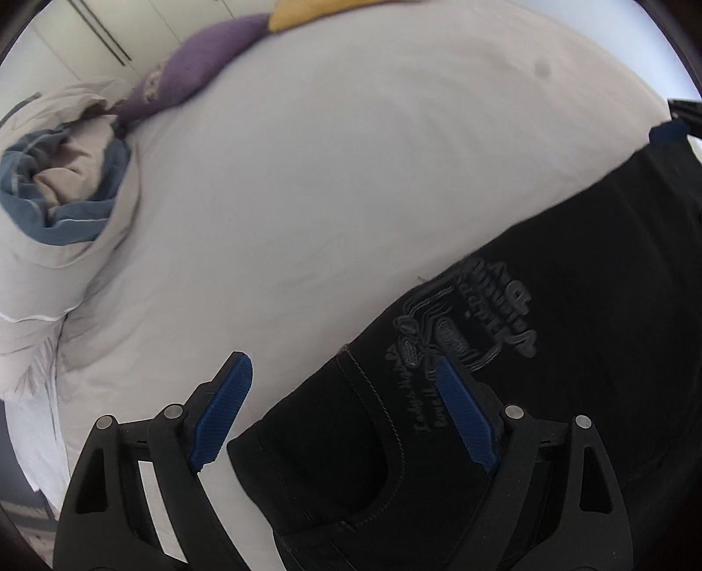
Input: The spot at pixel (186,298): more than 20in from the lens or not?
Output: No.
Input: I'd like the distance from the camera to the spot at pixel (438,166). I need it in inches.
Output: It's roughly 10.7in from the lens.
Input: I'm wondering how far the spot at pixel (438,166) is from the spot at pixel (384,143). I need it in inches.
Output: It's about 2.9in.
Input: Nearer to camera: the spot at pixel (267,246), or the spot at pixel (413,84)?
Output: the spot at pixel (267,246)
Input: Depth reading at the spot at pixel (384,143), in inches?
Output: 11.8in or so.
Input: How far away does the spot at pixel (219,91) sit from the point where this was shot, in inches?
Output: Depth: 19.1in.
Input: What's the camera depth reading for the spot at pixel (136,145), in inches?
Output: 20.6in, roughly.
Input: Please determine how far apart the spot at pixel (136,145) and the spot at pixel (219,91) are. I need it in inches.
Output: The distance is about 11.7in.
